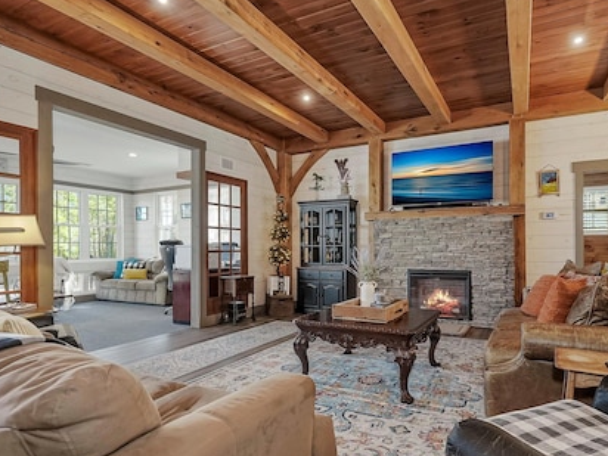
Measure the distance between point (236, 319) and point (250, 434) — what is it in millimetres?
4605

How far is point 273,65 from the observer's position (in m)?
4.07

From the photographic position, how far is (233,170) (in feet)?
19.1

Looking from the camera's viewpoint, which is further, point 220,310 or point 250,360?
point 220,310

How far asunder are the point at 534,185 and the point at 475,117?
1.15 meters

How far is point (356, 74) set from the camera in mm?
4210

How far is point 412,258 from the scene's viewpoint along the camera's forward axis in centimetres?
541

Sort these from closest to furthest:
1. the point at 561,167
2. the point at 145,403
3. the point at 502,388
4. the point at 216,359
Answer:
1. the point at 145,403
2. the point at 502,388
3. the point at 216,359
4. the point at 561,167

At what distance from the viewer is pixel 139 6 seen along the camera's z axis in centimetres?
311

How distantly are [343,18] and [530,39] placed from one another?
5.02 ft

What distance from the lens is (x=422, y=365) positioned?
3.31 meters

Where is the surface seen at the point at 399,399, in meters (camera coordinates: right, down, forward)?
(0.65, 1.16, 2.59)

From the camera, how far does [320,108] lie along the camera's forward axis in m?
5.25

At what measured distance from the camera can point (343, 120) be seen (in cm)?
567

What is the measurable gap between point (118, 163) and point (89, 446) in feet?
27.3

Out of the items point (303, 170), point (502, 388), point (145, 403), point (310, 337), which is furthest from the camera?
point (303, 170)

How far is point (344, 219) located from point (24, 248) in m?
3.83

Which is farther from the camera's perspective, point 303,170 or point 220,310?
point 303,170

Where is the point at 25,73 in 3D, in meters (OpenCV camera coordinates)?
(-2.33, -1.30, 3.64)

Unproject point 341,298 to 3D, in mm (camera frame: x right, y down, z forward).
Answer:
(583, 1071, 5894)

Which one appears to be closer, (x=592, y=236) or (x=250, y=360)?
(x=250, y=360)

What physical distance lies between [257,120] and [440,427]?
471cm

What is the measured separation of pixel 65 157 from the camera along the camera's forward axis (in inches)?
305
